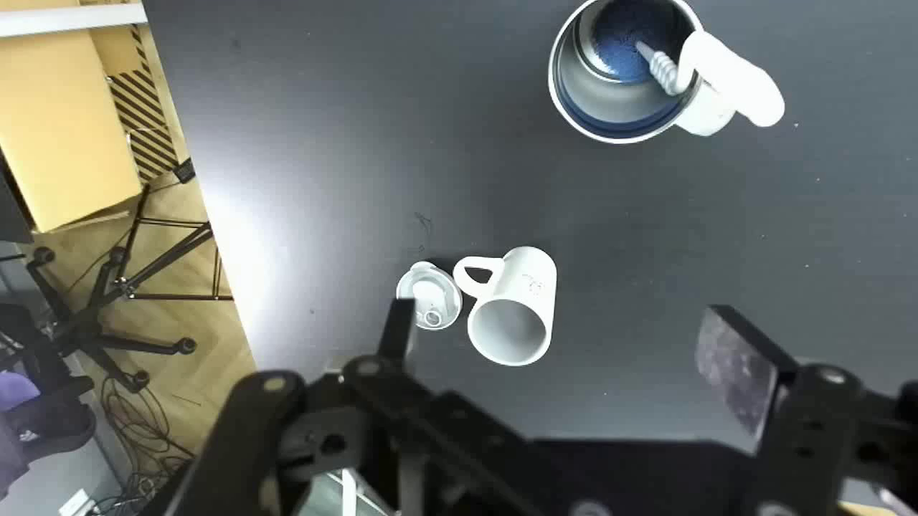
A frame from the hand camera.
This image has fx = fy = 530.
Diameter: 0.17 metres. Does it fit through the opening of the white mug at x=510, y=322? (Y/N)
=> N
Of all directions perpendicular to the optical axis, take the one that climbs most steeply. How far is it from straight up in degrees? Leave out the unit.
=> 57
